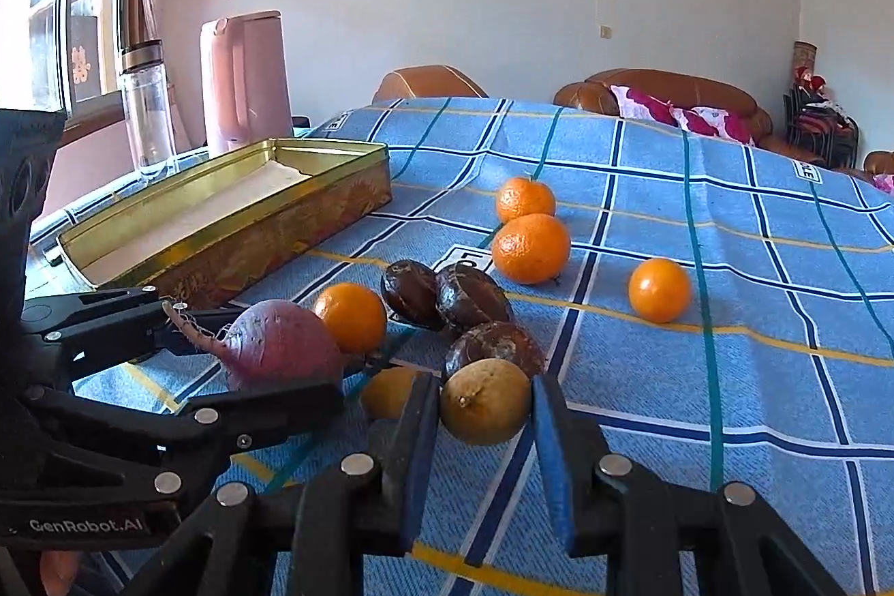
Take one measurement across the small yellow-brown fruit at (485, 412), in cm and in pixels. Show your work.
Actual size ~ 2.5 cm
Opposite edges: (485, 359), (485, 446)
Size in the image = 446 - 359 = 87 px
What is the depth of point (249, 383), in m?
0.121
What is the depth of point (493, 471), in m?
0.142
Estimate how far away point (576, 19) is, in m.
2.434
